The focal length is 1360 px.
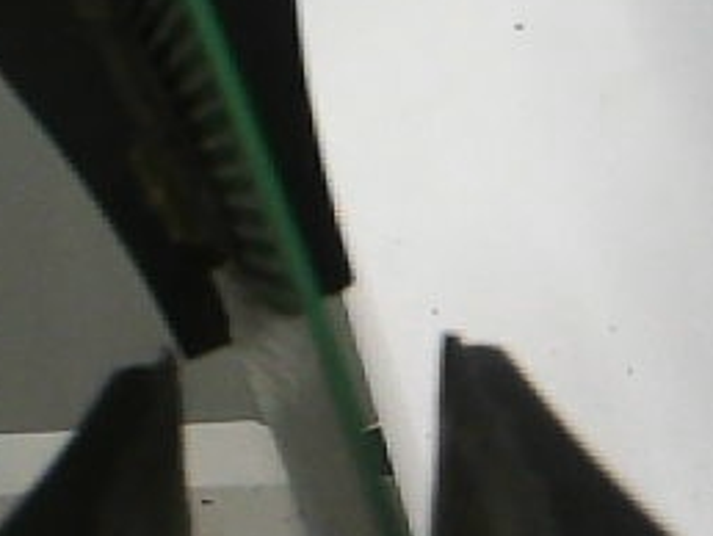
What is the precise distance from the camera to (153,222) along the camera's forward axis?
0.404 feet

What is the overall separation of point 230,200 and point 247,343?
24 millimetres

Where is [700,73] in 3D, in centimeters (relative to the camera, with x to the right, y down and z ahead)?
(7.2, -4.1, 28.7)

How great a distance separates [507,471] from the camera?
0.306 ft

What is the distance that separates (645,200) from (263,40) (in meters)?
0.179

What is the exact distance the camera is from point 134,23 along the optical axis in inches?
4.43

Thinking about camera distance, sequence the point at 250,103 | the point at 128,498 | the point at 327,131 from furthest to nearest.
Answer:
the point at 327,131 → the point at 250,103 → the point at 128,498

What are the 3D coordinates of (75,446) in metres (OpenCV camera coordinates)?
(-0.020, 0.012, 0.098)

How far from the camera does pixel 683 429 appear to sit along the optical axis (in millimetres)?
267

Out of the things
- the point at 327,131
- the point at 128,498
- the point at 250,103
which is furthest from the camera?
the point at 327,131

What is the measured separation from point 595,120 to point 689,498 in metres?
0.080

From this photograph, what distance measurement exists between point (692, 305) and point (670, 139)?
1.41 inches

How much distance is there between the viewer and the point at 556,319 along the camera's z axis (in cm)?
28.2

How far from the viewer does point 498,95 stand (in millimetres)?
304

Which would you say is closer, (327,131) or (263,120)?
(263,120)

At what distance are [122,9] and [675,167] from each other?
0.191 metres

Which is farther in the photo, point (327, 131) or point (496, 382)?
point (327, 131)

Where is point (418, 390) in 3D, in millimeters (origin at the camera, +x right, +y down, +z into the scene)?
(13, 25, 289)

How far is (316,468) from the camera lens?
136mm

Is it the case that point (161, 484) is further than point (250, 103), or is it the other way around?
point (250, 103)

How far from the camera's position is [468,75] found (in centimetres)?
30.8

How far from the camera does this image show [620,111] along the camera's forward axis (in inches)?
11.48
